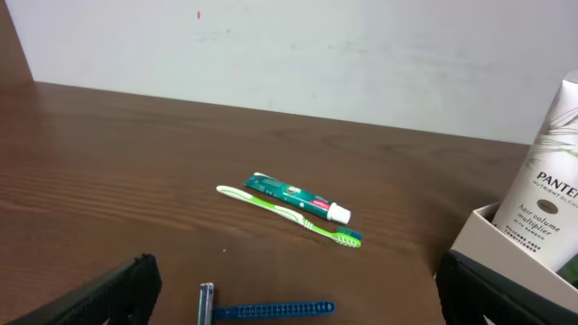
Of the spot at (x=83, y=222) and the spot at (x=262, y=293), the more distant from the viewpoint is the spot at (x=83, y=222).
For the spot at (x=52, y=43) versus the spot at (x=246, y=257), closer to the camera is the spot at (x=246, y=257).
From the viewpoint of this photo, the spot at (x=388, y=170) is 18.5 inches away.
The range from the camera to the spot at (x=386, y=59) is 21.6 inches.
